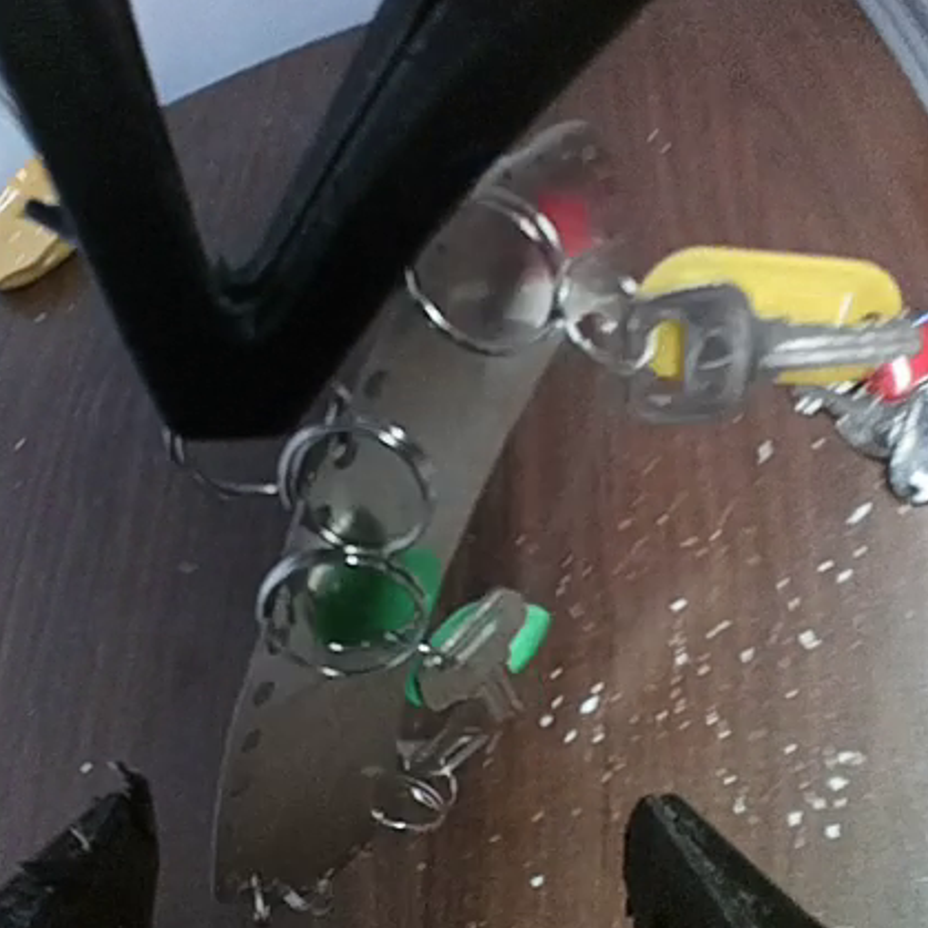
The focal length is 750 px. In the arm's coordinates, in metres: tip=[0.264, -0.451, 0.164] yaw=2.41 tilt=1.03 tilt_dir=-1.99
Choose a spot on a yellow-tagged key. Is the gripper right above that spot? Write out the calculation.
Yellow-tagged key: at (836, 291)
Spot straight below the gripper: (612, 832)
Error right in the picture ≈ 0.075 m
Error up in the picture ≈ 0.065 m
Picture right, in the arm's axes = (cos(yaw), sin(yaw)) = (cos(2.41), sin(2.41)) = (-0.744, 0.668)
Picture up, in the arm's axes = (-sin(yaw), cos(yaw)) = (-0.668, -0.744)
Move = error right · picture right + error up · picture up = 0.075 · (-0.744, 0.668) + 0.065 · (-0.668, -0.744) = (-0.099, 0.002) m
New position = tip + move = (0.264, -0.451) + (-0.099, 0.002) = (0.165, -0.449) m
Length of the move = √((-0.099)² + 0.002²) = 0.099 m
Lined up (within 0.02 m)? 0.099 ≥ 0.02, so no
